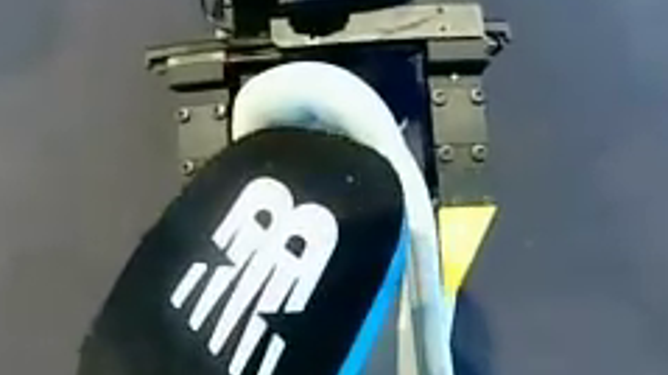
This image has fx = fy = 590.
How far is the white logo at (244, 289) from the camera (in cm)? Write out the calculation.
True size: about 3.6 cm
Endpoints: (212, 354), (291, 197)
Size in the image = sqrt((291 - 212)^2 + (354 - 197)^2) = 176 px
Distance = focal length * true size / size in the image = 590 * 3.6 / 176 = 12.1 cm
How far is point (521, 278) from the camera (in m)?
0.238
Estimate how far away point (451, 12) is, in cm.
18.3
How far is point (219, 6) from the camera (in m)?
0.306
